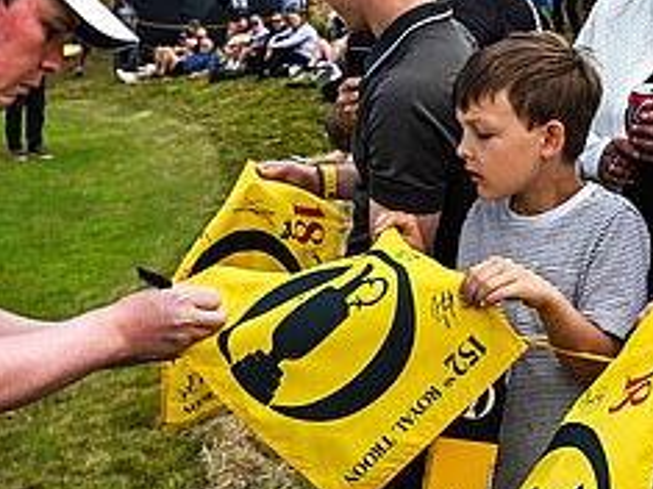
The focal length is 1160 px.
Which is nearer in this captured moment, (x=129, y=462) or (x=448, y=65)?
(x=448, y=65)

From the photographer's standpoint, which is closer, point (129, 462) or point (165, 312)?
point (165, 312)

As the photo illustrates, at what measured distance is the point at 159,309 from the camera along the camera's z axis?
2389 mm

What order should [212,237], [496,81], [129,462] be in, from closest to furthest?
[496,81] → [212,237] → [129,462]

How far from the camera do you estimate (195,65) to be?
2695 centimetres

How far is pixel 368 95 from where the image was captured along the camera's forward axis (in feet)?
10.2

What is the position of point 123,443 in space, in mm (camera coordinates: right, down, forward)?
(-1083, 1074, 6554)

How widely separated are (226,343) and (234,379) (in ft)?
0.27

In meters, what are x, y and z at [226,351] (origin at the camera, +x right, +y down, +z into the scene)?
(-0.22, 0.24, 2.68)

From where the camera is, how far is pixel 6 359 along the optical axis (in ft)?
7.29

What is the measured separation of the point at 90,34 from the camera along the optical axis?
7.85 feet

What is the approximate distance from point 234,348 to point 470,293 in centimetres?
58

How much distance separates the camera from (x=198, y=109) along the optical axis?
69.4 ft

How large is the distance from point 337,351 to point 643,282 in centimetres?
72

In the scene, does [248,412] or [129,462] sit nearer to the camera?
[248,412]

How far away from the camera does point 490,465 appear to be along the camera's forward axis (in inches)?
109

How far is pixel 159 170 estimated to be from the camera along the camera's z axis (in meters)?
15.1

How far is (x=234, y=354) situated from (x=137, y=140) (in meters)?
16.0

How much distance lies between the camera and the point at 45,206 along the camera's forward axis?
12.9 meters

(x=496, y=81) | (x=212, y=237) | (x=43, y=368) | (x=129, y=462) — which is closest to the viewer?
(x=43, y=368)

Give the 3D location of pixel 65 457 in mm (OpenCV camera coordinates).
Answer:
(-1363, 1120, 6435)

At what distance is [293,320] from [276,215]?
1136mm

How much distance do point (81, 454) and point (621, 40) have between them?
4161 millimetres
